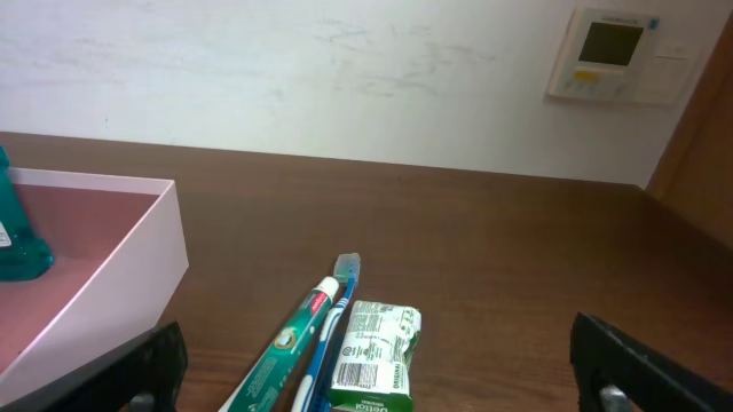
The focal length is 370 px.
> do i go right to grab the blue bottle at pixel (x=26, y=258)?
no
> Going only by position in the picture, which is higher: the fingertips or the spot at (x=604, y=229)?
the spot at (x=604, y=229)
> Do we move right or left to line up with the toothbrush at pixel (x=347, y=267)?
left
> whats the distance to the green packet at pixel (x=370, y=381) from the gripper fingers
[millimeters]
161
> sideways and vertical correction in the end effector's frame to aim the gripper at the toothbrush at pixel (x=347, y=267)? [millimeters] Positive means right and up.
(-17, -135)
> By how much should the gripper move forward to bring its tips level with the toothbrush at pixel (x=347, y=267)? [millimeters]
233
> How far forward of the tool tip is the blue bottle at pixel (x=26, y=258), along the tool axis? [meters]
0.189
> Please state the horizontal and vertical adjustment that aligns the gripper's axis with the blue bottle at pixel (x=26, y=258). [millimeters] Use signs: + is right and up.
(-284, -98)
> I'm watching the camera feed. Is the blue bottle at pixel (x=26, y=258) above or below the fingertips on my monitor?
above
